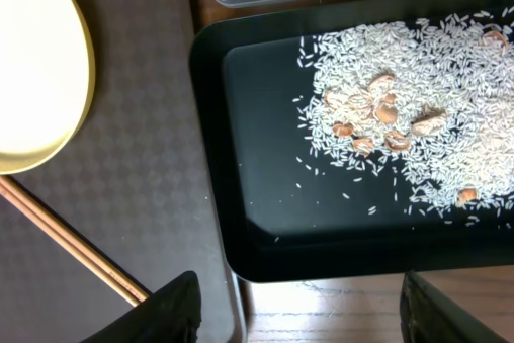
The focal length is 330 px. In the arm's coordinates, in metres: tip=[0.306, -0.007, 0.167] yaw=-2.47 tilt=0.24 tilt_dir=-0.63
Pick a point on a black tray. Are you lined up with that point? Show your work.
Black tray: pixel (336, 242)
Spot straight below the gripper: (312, 181)
Error right in the image ≈ 0.021 m
Error up in the image ≈ -0.052 m
Image right, in the arm's axes = (cos(yaw), sin(yaw)) = (cos(-2.47), sin(-2.47)) = (-0.783, -0.622)
Image up, in the arm's axes = (-sin(yaw), cos(yaw)) = (0.622, -0.783)
Move = error right * image right + error up * image up = 0.021 * (-0.783, -0.622) + (-0.052) * (0.622, -0.783) = (-0.049, 0.028) m
Goal = tip + move = (0.306, -0.007) + (-0.049, 0.028) = (0.257, 0.021) m
Length of the move = sqrt((-0.049)^2 + 0.028^2) = 0.056 m
Lined up (within 0.02 m)? 0.056 >= 0.02, so no
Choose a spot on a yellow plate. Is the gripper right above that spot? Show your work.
Yellow plate: pixel (34, 59)
Spot straight below the gripper: (312, 181)
Error right in the image ≈ -0.224 m
Error up in the image ≈ 0.098 m
Image right, in the arm's axes = (cos(yaw), sin(yaw)) = (cos(-2.47), sin(-2.47)) = (-0.783, -0.622)
Image up, in the arm's axes = (-sin(yaw), cos(yaw)) = (0.622, -0.783)
Move = error right * image right + error up * image up = -0.224 * (-0.783, -0.622) + 0.098 * (0.622, -0.783) = (0.236, 0.063) m
Goal = tip + move = (0.306, -0.007) + (0.236, 0.063) = (0.542, 0.056) m
Length of the move = sqrt(0.236^2 + 0.063^2) = 0.244 m
Lined up (within 0.02 m)? 0.244 >= 0.02, so no
